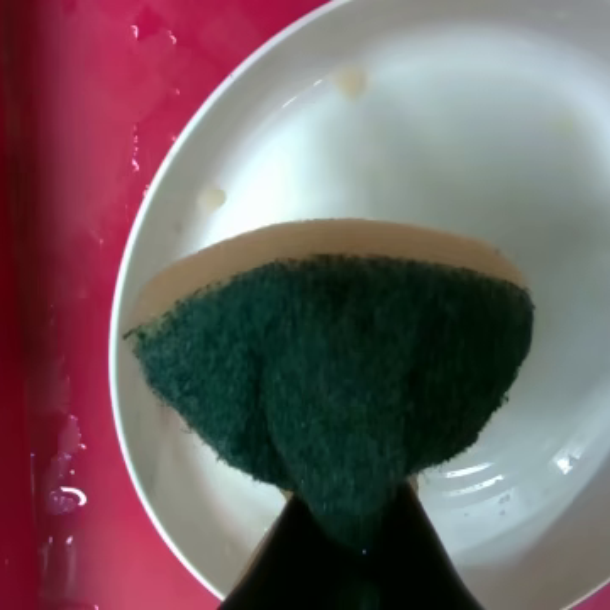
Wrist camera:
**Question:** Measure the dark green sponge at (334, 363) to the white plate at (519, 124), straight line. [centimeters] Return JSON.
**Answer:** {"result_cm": 10.9}

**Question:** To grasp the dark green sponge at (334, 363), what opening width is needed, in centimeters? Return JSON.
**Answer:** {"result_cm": 3.8}

